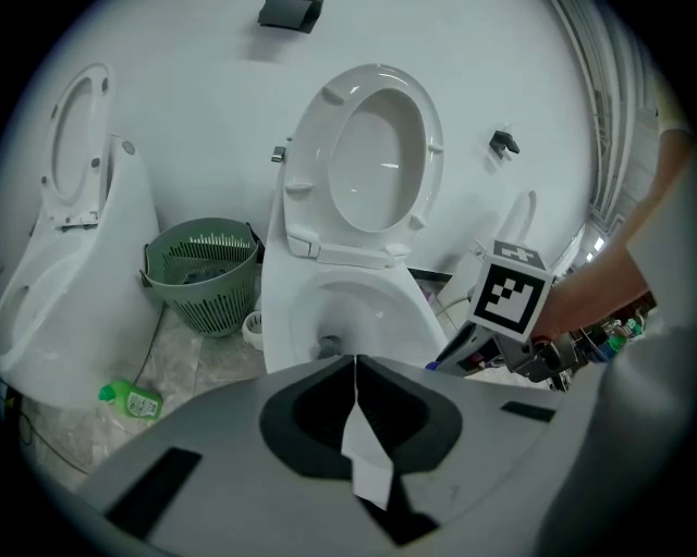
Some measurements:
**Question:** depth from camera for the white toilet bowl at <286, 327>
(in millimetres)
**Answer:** 220 millimetres

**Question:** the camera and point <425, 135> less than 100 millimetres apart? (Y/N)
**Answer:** N

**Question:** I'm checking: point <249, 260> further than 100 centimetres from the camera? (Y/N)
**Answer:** N

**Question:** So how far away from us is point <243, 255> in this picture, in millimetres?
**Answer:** 586 millimetres

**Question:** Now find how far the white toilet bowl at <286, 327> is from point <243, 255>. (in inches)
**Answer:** 20.7 inches

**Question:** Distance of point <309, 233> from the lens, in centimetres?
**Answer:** 32.8 centimetres

